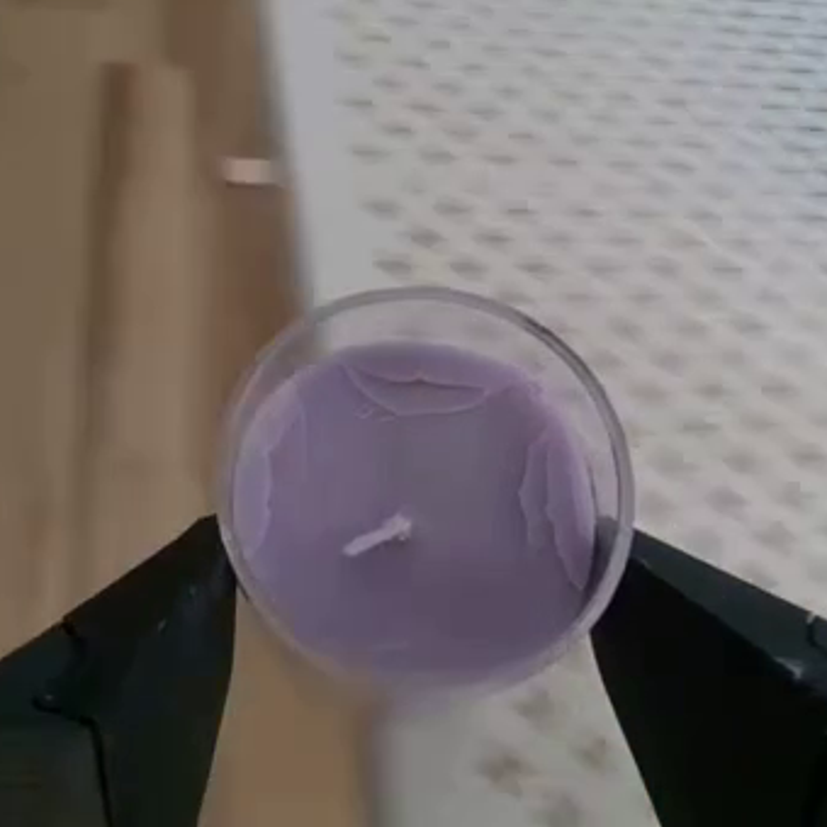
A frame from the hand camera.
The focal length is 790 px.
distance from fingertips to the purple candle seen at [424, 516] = 1.1 cm
